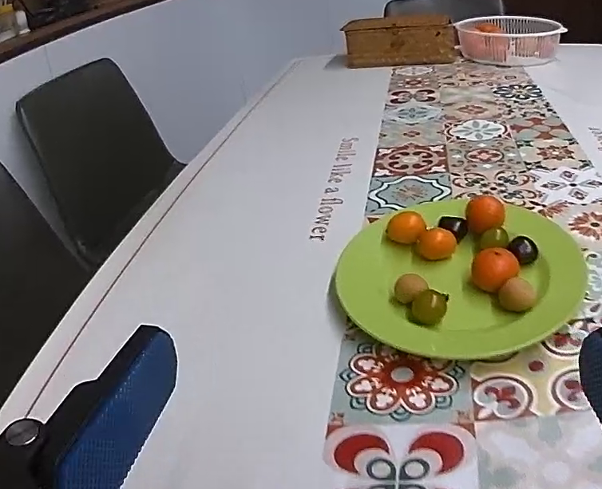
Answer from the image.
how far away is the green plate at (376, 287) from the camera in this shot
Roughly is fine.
42 cm
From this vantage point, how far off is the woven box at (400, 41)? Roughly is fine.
103 cm
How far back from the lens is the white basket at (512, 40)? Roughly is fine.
91 cm
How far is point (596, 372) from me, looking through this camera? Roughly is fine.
10 cm
